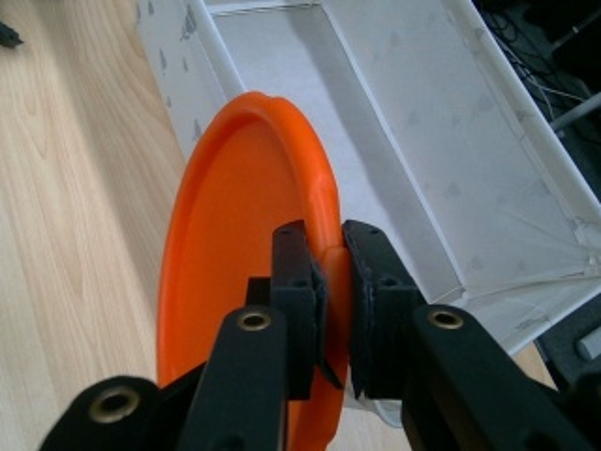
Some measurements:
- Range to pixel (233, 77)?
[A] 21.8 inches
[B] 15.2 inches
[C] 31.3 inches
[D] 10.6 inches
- [D]
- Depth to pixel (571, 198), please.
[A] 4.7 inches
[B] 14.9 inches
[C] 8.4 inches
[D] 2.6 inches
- [B]
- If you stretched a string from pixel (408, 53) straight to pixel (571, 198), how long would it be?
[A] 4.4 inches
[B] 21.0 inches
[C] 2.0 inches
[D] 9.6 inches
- [D]
